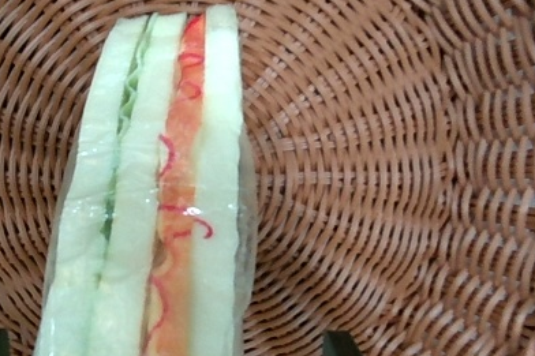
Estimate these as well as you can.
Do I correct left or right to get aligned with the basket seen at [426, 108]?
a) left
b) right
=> b
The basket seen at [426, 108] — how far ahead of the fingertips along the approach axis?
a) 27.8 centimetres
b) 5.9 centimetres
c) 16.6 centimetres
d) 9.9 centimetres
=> b
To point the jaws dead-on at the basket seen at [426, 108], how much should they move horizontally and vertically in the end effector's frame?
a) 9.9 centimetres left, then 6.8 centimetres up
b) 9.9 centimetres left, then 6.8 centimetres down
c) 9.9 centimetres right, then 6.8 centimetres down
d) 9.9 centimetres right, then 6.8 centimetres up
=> d
